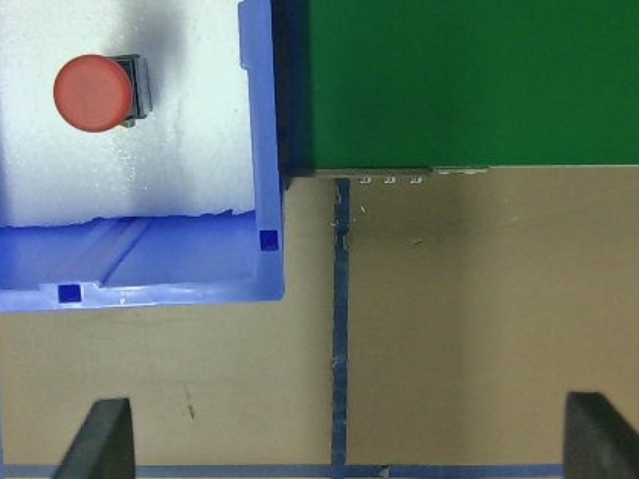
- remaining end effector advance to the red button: 19.3 centimetres.
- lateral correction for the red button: Left.
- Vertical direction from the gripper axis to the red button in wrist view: Up.
